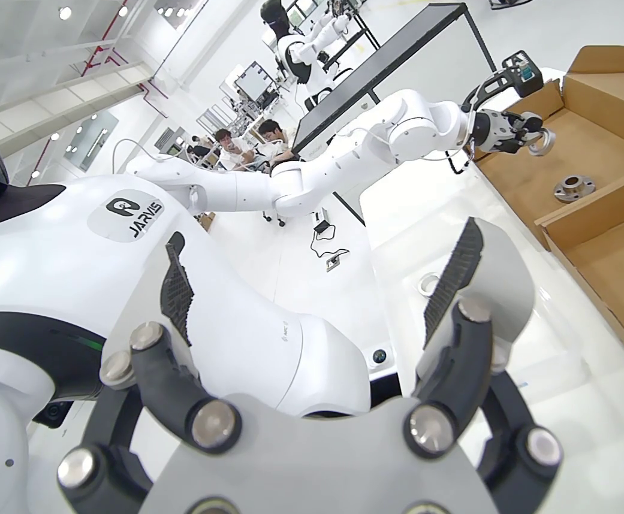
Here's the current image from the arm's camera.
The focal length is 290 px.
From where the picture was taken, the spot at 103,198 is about 34.4 cm away.
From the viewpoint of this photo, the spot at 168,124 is 563.1 cm away.
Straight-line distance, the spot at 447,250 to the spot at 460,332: 52.6 cm.
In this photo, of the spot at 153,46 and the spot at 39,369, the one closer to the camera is the spot at 39,369.
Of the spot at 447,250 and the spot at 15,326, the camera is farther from the spot at 447,250.
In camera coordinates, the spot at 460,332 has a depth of 7.2 cm.
